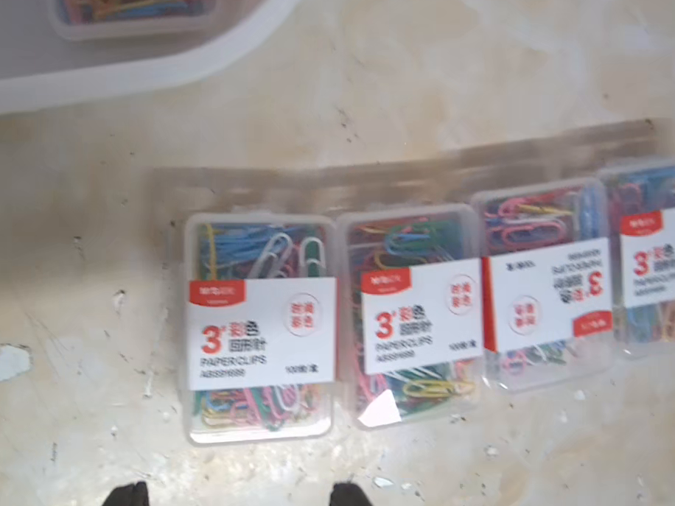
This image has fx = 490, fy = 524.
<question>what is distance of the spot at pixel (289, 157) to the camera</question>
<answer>180 mm.</answer>
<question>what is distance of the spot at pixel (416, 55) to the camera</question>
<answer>197 mm.</answer>
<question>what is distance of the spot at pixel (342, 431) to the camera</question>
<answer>199 mm.</answer>
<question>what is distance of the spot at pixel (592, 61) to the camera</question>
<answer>230 mm.</answer>
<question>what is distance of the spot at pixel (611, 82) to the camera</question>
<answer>235 mm.</answer>
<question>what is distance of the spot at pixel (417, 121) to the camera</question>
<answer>200 mm.</answer>
